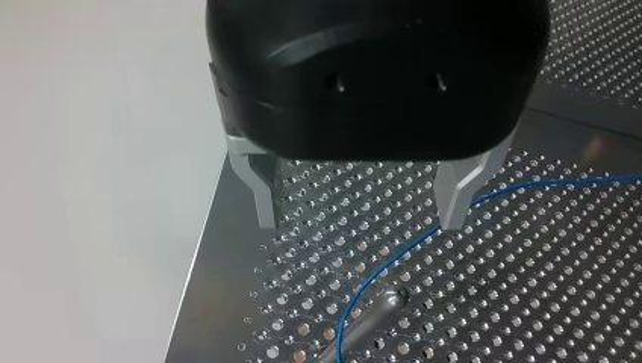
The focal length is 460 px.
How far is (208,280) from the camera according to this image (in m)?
0.354

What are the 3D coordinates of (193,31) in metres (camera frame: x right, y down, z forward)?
(-0.141, -0.175, 0.490)

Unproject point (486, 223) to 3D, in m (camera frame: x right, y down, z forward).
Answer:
(0.153, 0.026, 0.440)

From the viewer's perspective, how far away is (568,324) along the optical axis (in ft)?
1.331

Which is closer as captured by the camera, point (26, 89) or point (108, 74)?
point (26, 89)

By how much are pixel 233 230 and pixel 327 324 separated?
107 mm

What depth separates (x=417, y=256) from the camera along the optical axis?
0.405 m

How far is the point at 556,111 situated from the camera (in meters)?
0.546

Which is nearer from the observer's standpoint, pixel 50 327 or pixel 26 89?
pixel 50 327

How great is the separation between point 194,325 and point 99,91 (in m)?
0.239

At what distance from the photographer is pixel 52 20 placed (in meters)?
0.450

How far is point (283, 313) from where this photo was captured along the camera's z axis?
354mm

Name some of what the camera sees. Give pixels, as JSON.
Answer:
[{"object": "cable", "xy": [394, 257]}]

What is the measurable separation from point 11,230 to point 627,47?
0.765 m

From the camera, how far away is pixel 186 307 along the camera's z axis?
1.117 ft

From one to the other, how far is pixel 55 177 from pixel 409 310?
1.004ft

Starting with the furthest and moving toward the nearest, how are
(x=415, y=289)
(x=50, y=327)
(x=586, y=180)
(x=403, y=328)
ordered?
(x=586, y=180) → (x=415, y=289) → (x=403, y=328) → (x=50, y=327)

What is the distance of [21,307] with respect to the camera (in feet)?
1.042
